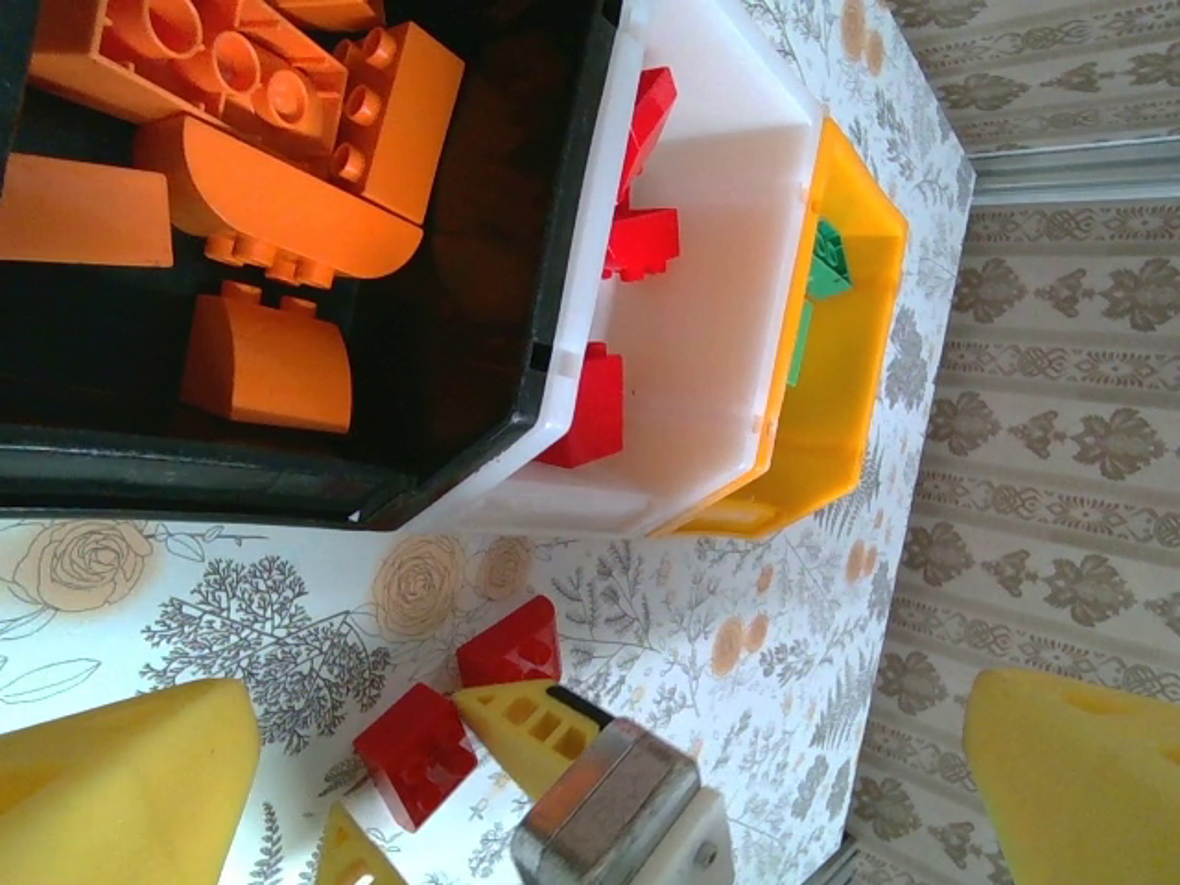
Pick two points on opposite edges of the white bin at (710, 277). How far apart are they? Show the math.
True span ≈ 17.8 cm
Edges: (568, 531), (770, 45)
Span in pixels = √((770 - 568)² + (531 - 45)²) = 526 px
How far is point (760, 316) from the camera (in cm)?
27.0
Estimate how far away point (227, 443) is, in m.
0.159
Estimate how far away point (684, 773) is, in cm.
15.8
